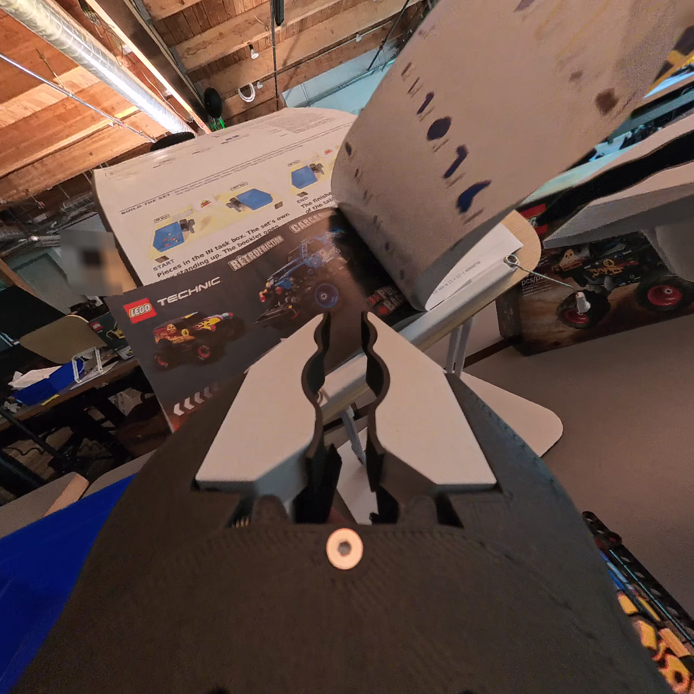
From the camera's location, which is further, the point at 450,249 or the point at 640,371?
the point at 640,371

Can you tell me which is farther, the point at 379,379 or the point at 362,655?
the point at 379,379

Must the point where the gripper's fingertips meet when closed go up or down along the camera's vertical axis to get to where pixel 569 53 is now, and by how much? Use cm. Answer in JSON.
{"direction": "up", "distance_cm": 8.4}

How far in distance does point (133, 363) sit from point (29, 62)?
12.972 feet

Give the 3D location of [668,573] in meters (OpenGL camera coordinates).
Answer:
(0.204, -0.144, -0.185)

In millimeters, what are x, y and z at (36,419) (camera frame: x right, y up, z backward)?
(-1977, -462, -1855)

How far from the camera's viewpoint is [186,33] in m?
3.801

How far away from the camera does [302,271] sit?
8.46 inches

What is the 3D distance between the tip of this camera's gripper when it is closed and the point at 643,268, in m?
0.371

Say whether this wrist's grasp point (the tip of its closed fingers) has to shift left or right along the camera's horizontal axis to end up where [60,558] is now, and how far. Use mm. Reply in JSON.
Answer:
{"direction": "left", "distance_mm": 335}

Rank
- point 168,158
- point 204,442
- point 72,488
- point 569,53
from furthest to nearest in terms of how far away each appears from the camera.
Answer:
point 72,488
point 168,158
point 569,53
point 204,442

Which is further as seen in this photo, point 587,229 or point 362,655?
point 587,229

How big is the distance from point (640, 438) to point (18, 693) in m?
0.371

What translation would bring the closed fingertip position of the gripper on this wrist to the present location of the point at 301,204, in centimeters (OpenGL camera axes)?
(-4.1, 11.3, -11.0)

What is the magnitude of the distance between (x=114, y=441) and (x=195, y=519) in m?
2.768

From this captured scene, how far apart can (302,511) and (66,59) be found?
5.159 m

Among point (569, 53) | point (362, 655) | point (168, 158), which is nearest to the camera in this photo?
point (362, 655)

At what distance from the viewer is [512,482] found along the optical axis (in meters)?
0.063

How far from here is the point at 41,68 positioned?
3062 millimetres

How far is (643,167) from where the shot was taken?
0.152m

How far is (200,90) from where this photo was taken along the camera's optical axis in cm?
491.9

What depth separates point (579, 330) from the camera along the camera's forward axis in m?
0.362

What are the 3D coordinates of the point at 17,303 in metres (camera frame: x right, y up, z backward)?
(-1.520, 0.203, -1.345)

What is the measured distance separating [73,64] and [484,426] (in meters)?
5.250

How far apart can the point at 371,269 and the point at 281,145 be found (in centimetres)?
19.7

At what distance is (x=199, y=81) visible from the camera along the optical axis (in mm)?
4786

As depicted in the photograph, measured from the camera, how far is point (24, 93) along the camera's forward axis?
3.140 metres
